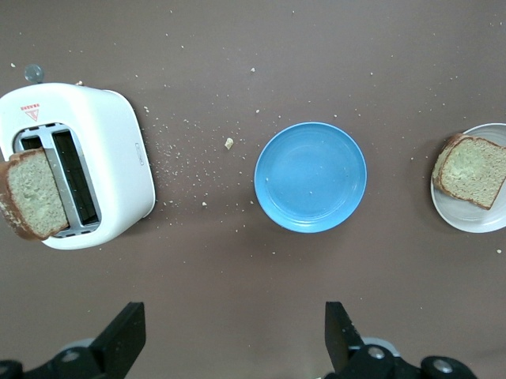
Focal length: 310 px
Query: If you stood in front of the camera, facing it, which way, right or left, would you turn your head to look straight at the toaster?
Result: Right.
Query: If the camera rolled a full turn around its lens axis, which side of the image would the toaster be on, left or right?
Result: Left.
